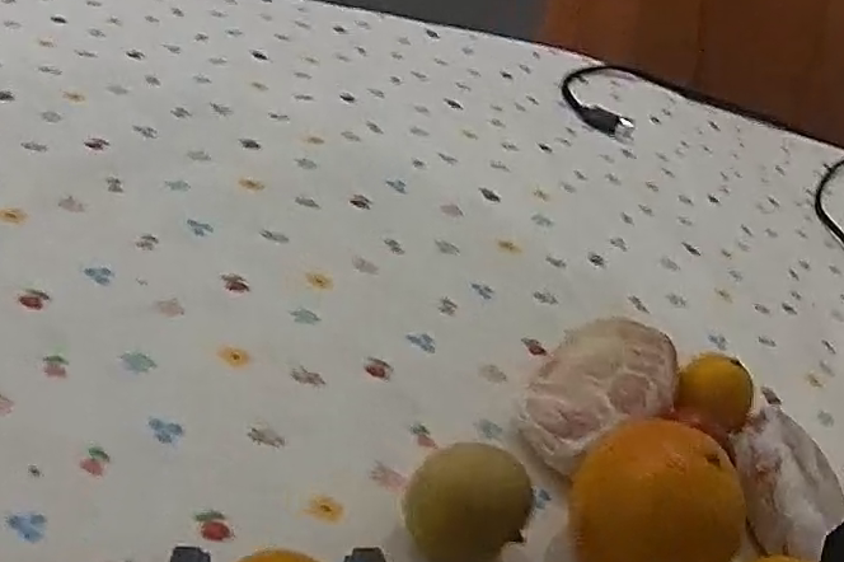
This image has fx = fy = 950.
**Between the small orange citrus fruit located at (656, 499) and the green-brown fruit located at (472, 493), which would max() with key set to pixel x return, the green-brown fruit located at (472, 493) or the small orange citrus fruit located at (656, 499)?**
the small orange citrus fruit

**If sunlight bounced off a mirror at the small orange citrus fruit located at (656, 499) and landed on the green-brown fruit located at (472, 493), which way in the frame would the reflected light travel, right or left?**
left

